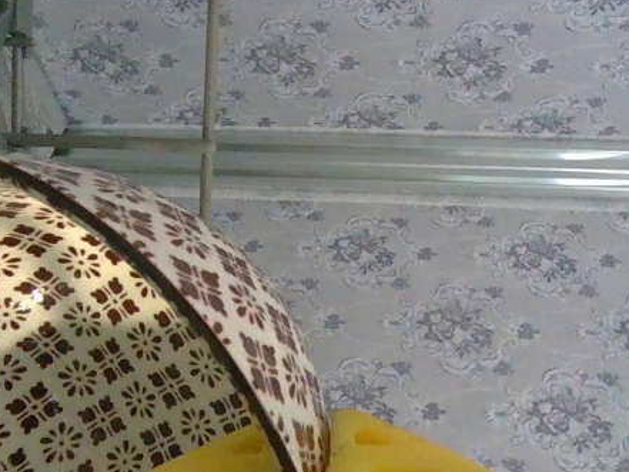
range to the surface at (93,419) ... 4.7 inches.
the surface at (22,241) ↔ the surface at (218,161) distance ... 13.1 inches.
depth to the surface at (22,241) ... 4.4 inches.
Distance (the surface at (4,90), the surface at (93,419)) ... 11.5 inches.
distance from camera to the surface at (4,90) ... 13.3 inches.
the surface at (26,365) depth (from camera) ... 4.7 inches.
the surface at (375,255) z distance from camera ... 16.2 inches.
